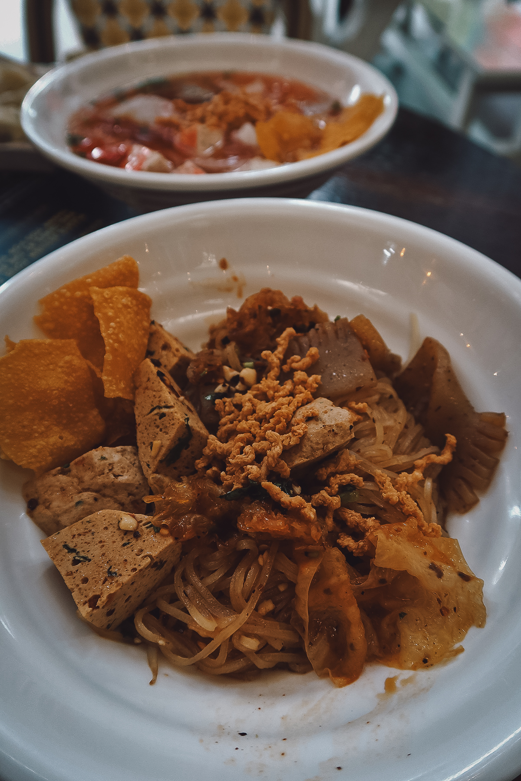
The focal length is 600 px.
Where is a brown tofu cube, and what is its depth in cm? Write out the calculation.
Pixel: (112, 563)
Endpoints: (58, 569), (179, 554)
Span in pixels = √((179 − 58)² + (569 − 554)²) = 122 px
Physical span ≈ 3.5 cm
Depth = focal length × physical span ÷ span in pixels = 600 × 3.5 ÷ 122 = 17.2 cm
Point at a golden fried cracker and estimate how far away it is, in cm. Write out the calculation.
Pixel: (80, 309)
Endpoints: (58, 338), (128, 255)
Span in pixels = √((128 − 58)² + (338 − 255)²) = 109 px
Physical span ≈ 3.8 cm
Depth = focal length × physical span ÷ span in pixels = 600 × 3.8 ÷ 109 = 20.9 cm
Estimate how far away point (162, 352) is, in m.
0.216
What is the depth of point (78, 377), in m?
0.203
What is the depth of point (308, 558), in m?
0.177
